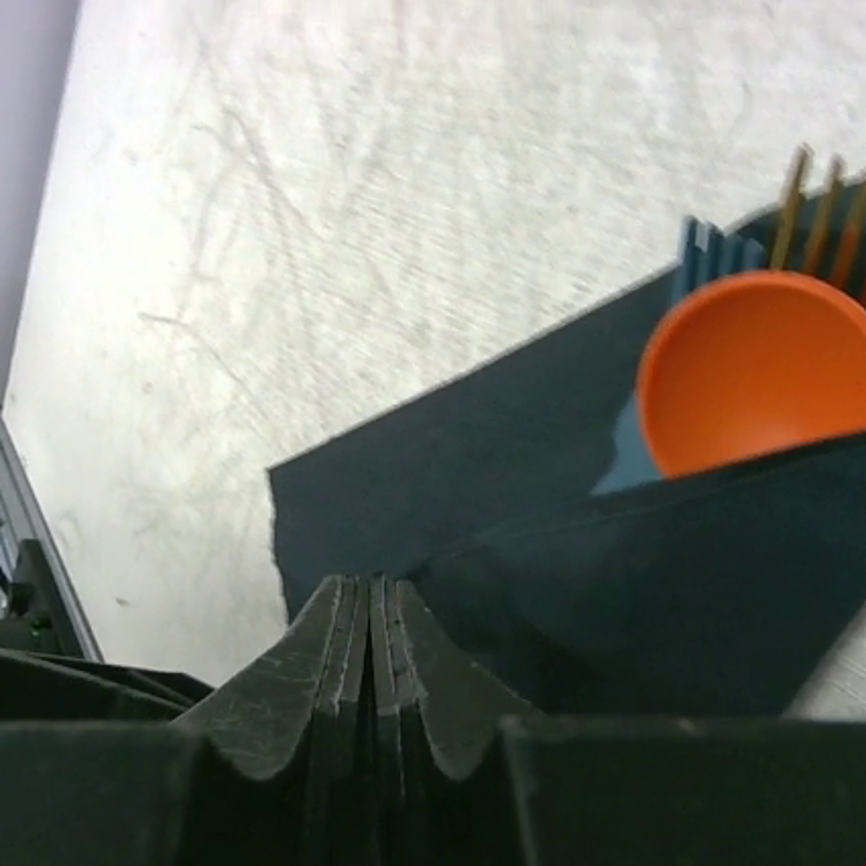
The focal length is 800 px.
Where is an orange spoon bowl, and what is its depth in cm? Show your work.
Location: (767, 362)
Edge pixels: (741, 275), (784, 447)
Apparent size = sqrt((784 - 741)**2 + (447 - 275)**2) = 177 px
Real size ~ 3.0 cm
Distance from the camera = focal length * real size / apparent size = 800 * 3.0 / 177 = 13.6 cm
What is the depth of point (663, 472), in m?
0.145
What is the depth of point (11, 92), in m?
0.574
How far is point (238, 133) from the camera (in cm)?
32.9
